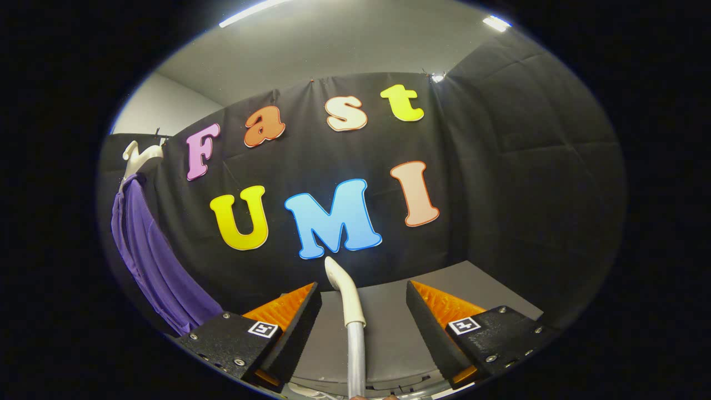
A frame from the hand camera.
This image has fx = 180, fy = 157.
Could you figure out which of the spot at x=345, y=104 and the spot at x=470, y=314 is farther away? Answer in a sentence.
My answer is the spot at x=345, y=104.
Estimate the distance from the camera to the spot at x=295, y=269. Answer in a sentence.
That's 700 millimetres.
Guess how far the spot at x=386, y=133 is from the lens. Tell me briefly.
Around 754 millimetres.
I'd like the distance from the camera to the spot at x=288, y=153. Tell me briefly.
Roughly 708 millimetres from the viewpoint.
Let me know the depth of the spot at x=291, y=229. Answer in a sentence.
It's about 702 millimetres away.
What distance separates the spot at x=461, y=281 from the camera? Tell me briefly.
Close to 344 millimetres.
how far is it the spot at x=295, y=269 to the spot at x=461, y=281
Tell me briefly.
About 634 millimetres apart.
